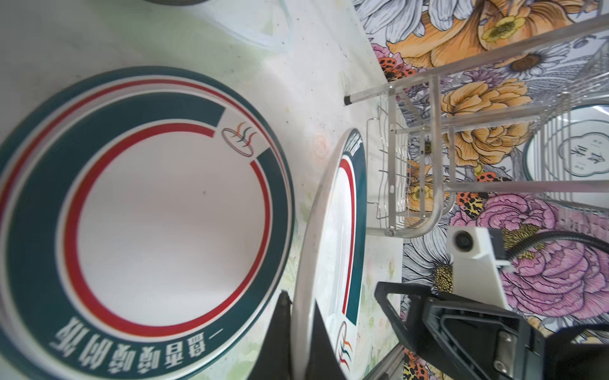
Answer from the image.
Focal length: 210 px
extra depth of point (508,114) over point (433,53): 14.9 centimeters
camera-to-matching plate at (158,214) distance: 14.9 centimeters
camera depth of point (355,108): 44.6 centimeters
the matching plate at (158,214) ↔ point (72,284) distance: 5.2 centimeters
point (72,284) distance from lens: 10.9 centimeters
